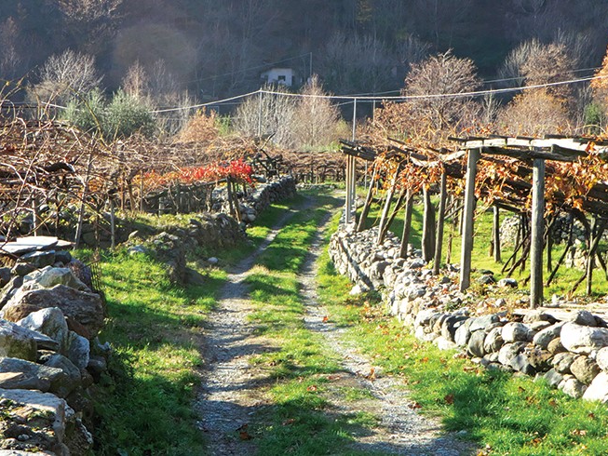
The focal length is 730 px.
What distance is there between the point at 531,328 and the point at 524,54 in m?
65.8

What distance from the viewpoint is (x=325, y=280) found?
1859cm

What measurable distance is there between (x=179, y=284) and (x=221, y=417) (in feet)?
24.2

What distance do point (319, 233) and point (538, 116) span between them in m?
25.5

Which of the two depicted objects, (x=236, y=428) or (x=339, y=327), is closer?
(x=236, y=428)

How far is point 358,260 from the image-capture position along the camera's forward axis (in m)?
18.1

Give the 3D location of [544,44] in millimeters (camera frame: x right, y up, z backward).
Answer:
(23622, 18098, -72684)

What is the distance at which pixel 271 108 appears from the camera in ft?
200

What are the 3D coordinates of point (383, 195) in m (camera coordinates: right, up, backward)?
(3.54, 1.44, -32.82)

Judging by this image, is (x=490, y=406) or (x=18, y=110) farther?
(x=490, y=406)

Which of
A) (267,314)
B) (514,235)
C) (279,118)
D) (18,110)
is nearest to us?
(18,110)

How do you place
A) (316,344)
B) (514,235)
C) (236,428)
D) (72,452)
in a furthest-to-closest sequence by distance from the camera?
(514,235) → (316,344) → (236,428) → (72,452)

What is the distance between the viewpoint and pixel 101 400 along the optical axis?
736cm

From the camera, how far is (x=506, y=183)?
1442 centimetres

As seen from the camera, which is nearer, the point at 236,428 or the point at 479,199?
the point at 236,428

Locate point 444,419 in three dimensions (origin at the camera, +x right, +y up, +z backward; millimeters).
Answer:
(1533, -2089, -8027)

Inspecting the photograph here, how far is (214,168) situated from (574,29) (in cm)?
6073

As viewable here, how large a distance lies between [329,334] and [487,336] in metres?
3.62

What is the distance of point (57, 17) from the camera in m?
73.3

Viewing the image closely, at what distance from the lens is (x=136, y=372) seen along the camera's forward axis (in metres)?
9.21

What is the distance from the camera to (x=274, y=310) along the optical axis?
14.4 metres

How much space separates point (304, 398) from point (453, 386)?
5.96 feet

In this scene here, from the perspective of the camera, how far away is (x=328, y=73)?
79.8 m
